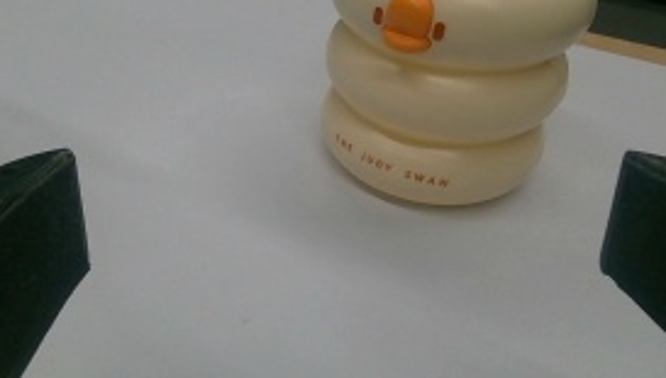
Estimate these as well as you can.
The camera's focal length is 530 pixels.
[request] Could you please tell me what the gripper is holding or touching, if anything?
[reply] The gripper doesn't appear to be holding or touching anything.
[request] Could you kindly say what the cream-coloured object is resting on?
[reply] The cream-coloured object is resting on a white surface.
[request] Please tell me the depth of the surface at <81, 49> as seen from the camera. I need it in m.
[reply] 0.329
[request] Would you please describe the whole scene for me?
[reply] A cream-coloured object made of stacked rounded rings, with an orange beak-like shape and small reddish lettering, stands on a plain white surface. Its top is cut off by the edge of the photo. Two dark gripper fingers are visible at the left and right edges.
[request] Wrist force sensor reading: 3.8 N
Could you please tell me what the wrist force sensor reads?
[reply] The wrist force sensor reads 3.8 N.
